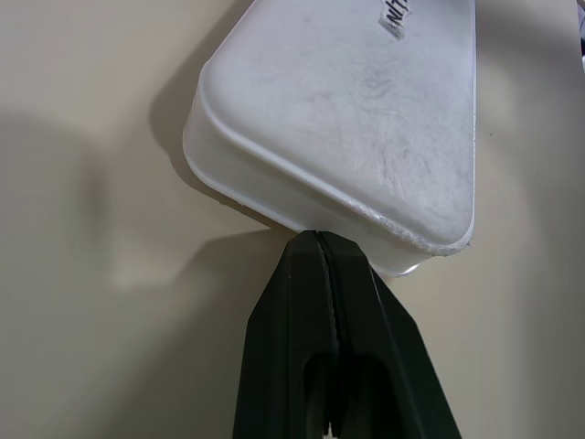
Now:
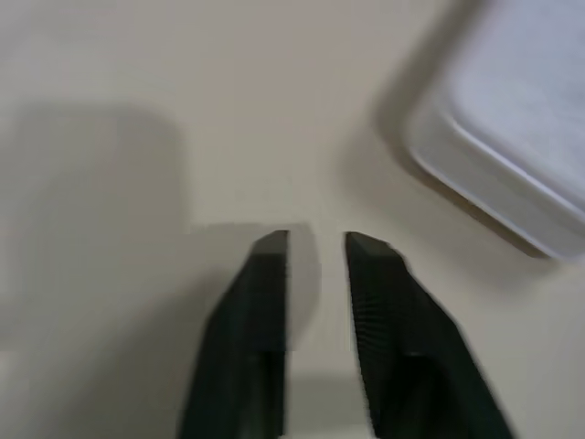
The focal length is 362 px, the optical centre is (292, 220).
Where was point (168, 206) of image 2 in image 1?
out of view
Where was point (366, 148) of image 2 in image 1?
[129, 157]
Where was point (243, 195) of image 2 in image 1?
out of view
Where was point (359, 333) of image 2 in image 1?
on the gripper
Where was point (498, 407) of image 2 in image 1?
on the gripper
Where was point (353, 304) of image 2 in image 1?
on the gripper
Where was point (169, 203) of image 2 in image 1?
out of view
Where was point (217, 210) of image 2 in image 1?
out of view
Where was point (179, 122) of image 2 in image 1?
out of view
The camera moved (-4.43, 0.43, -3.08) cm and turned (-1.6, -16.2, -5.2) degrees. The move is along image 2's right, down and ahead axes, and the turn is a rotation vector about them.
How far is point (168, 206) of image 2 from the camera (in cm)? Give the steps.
Match in image 1: out of view, so can't triangulate
Depth ≈ 12.4 cm
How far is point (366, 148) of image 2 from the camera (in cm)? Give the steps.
Match in image 1: (129, 157)
Lens distortion: small
With the camera's turn undone = (129, 157) rotated by (1.6, 16.2, 5.2) degrees = (246, 143)
Shift in x = 246 − 366 = -120 px
Pixels from centre = 246 − 292 = -46 px
Depth = (focal length × move right − pixels from centre × move ahead) ÷ shift = (362 × (-4.43) − (-46) × (-3.08)) ÷ (-120) = (-1603.66 − 141.68) ÷ (-120) = -1745.34 ÷ (-120) = 14.5 cm
